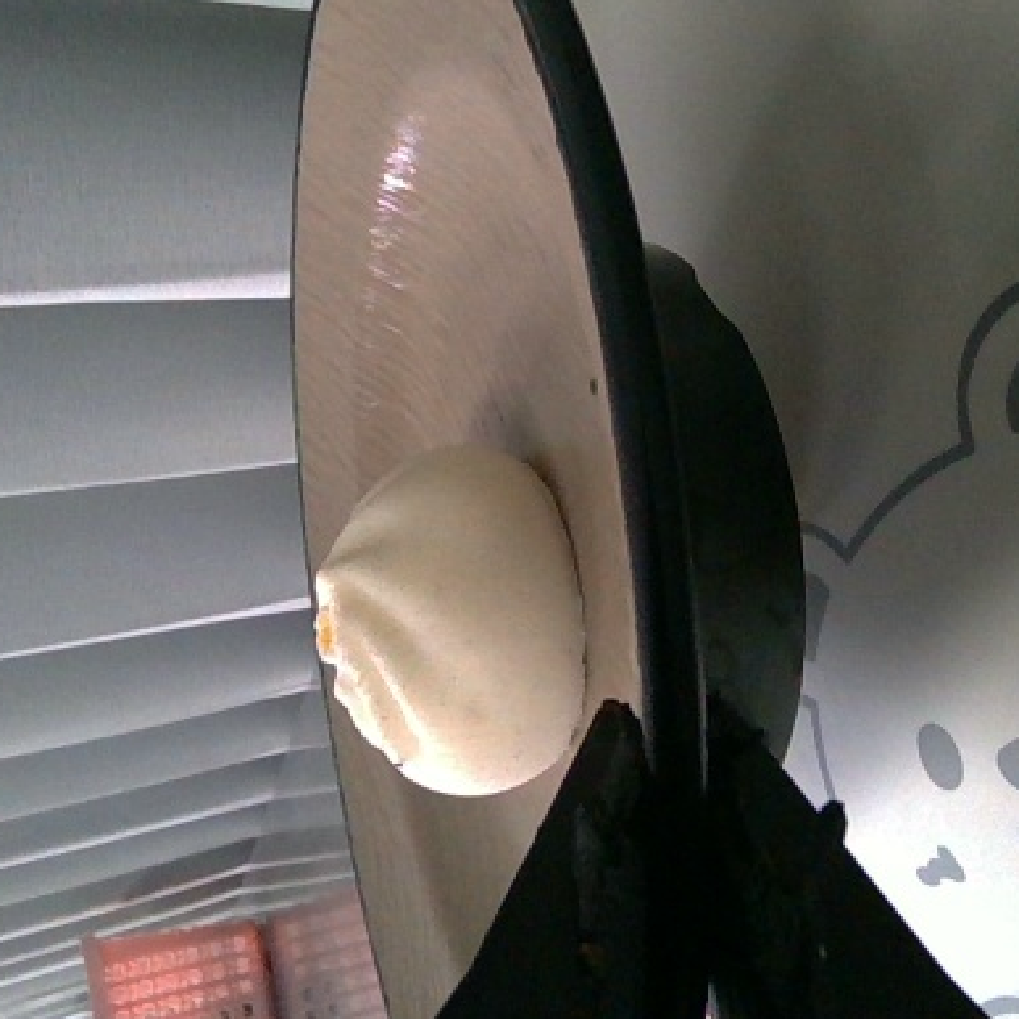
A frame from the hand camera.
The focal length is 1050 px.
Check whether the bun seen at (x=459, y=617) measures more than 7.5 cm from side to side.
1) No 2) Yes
1) No

